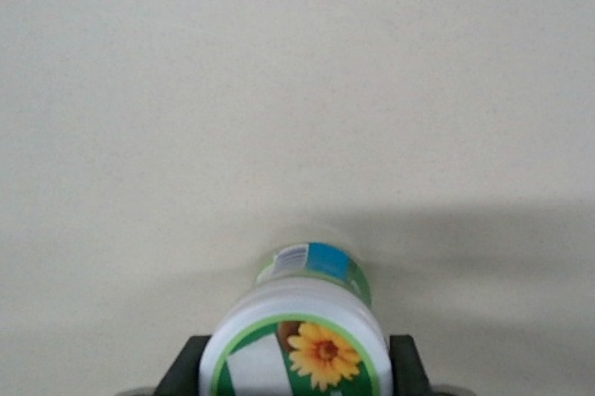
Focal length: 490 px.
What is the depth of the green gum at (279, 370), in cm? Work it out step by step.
Real span ≈ 5.0 cm
Endpoints: (199, 394), (383, 341)
Span in the image = √((383 − 199)² + (394 − 341)²) = 191 px
Depth = focal length × real span ÷ span in the image = 490 × 5.0 ÷ 191 = 12.8 cm
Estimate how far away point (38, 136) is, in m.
0.214
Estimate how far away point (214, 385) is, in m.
0.130
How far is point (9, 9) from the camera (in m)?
0.209
